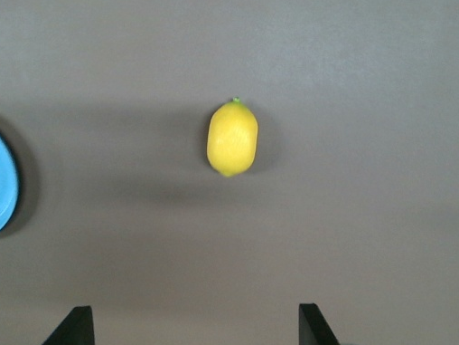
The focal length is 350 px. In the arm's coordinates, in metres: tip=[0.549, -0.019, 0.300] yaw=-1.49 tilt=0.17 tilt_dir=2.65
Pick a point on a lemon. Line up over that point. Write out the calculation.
Lemon: at (232, 134)
Where the gripper would land: (228, 175)
Gap right in the image ~ 0.005 m
Gap up in the image ~ 0.050 m
Image right, in the arm's axes = (cos(yaw), sin(yaw)) = (cos(-1.49), sin(-1.49)) = (0.081, -0.997)
Image up, in the arm's axes = (-sin(yaw), cos(yaw)) = (0.997, 0.081)
Move = gap right * image right + gap up * image up = 0.005 * (0.081, -0.997) + 0.050 * (0.997, 0.081) = (0.050, -0.001) m
Target = tip + move = (0.549, -0.019) + (0.050, -0.001) = (0.599, -0.020) m
Length of the move = sqrt(0.050**2 + (-0.001)**2) = 0.050 m
Lined up before the move (within 0.02 m)? 0.050 >= 0.02, so no
